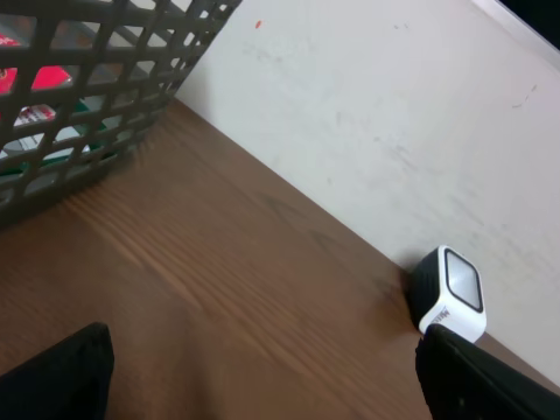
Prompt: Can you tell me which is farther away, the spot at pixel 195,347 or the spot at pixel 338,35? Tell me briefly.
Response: The spot at pixel 338,35, I'd say.

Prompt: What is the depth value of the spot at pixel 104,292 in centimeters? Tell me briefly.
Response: Roughly 27.4 cm from the viewpoint.

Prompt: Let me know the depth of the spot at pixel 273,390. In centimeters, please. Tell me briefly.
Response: I'd estimate 30.3 cm.

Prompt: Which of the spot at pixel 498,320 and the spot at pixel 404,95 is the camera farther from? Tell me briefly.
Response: The spot at pixel 498,320 is further.

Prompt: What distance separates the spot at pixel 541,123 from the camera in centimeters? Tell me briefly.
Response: Its depth is about 51.9 cm.

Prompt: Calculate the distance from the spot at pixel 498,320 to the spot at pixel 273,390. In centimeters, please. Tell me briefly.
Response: 50.9 cm

